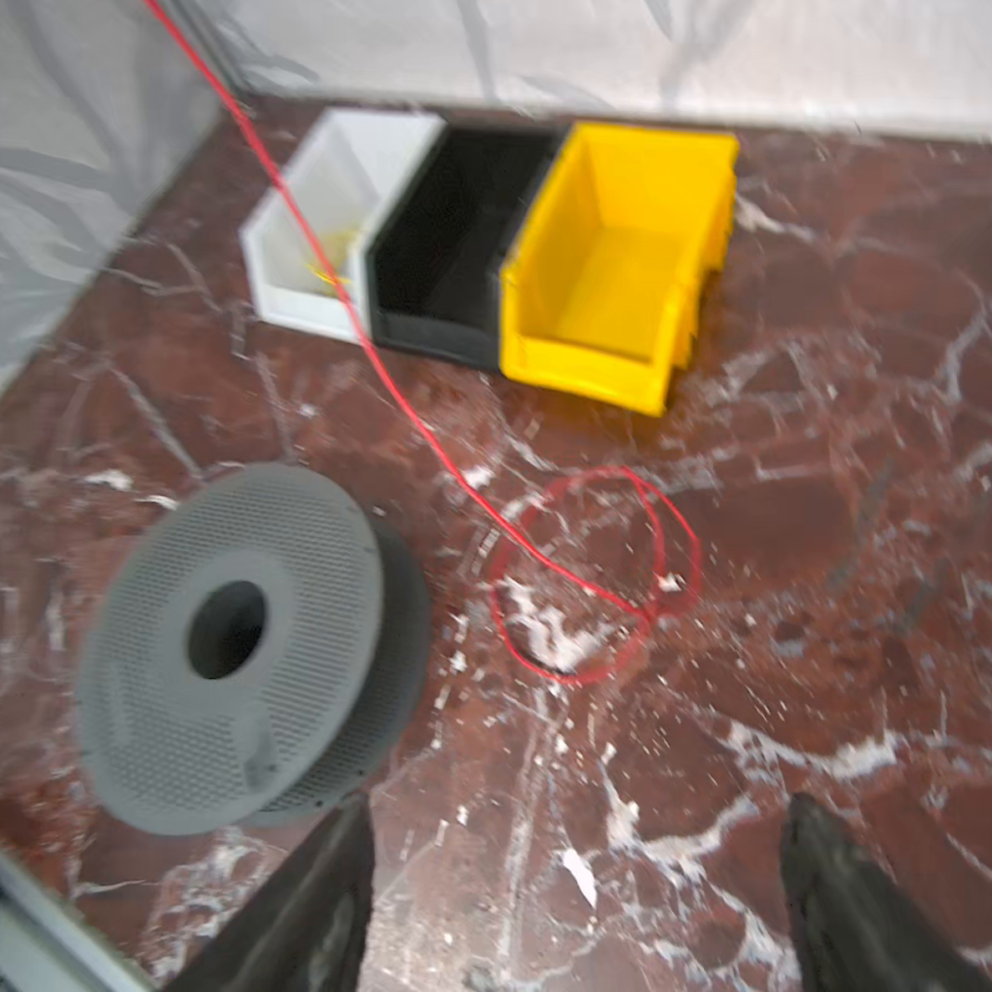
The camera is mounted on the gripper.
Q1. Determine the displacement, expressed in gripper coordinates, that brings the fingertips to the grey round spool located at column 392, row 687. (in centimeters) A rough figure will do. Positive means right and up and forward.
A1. (-11, -18, 21)

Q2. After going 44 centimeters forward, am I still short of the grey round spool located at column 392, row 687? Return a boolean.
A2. False

